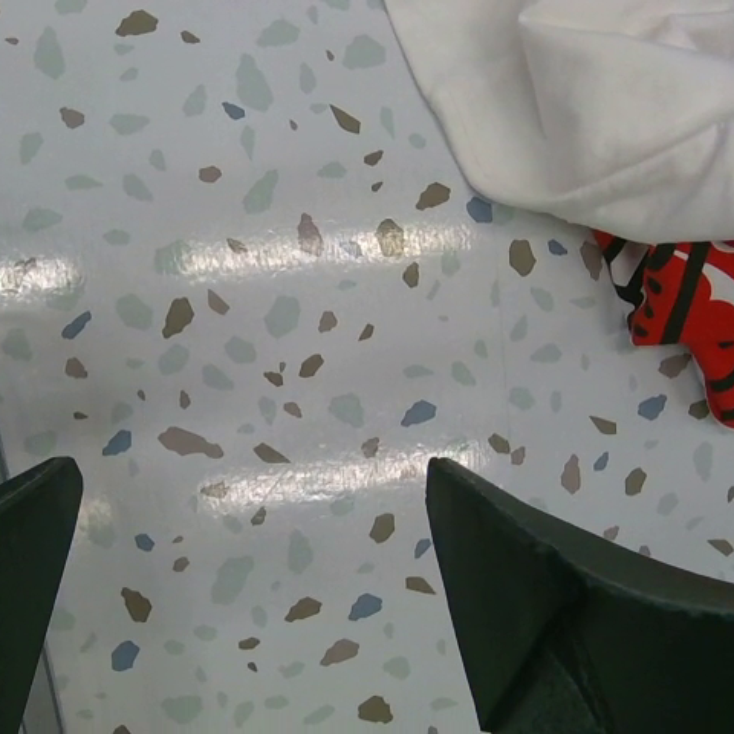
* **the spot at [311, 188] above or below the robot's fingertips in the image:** above
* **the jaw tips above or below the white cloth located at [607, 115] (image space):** below
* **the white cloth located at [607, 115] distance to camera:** 0.26 m
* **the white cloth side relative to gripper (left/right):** right
